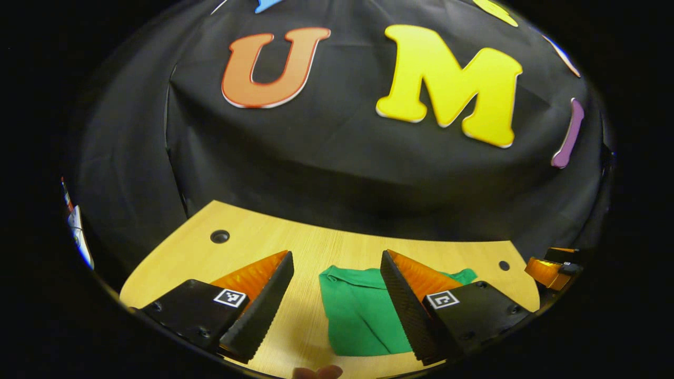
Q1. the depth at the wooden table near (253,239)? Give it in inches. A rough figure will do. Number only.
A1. 14

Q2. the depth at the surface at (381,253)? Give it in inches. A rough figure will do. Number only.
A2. 14

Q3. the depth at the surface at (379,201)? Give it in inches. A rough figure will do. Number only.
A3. 15

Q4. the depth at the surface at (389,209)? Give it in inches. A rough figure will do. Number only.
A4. 15

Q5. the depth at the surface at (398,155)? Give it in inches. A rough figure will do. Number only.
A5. 13

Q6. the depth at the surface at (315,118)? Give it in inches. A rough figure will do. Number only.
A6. 13

